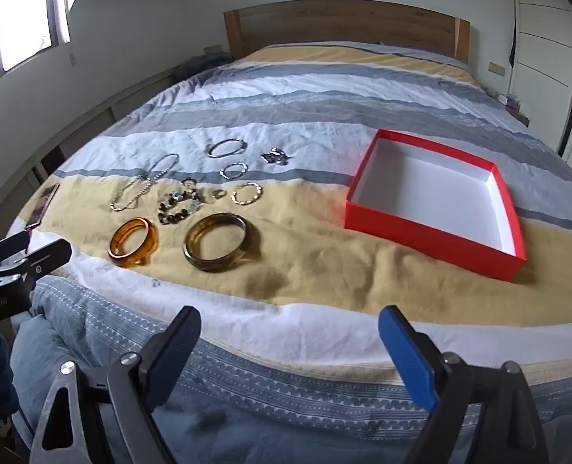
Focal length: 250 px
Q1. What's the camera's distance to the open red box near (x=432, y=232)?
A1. About 0.191 meters from the camera.

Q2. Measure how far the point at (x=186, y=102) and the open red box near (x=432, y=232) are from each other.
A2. Around 0.869 meters, point to point.

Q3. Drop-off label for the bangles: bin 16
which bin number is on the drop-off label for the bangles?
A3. Bin 16

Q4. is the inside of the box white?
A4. Yes, it's white.

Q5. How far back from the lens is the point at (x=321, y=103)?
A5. 0.522 meters.

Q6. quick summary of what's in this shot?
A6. Assorted bracelets, bangles and a chain are laid out on a striped bedspread near an open box, with black gripper parts at the frame edges.

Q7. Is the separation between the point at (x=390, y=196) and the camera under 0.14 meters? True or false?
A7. false

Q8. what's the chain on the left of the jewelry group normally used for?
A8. Wearing as jewelry

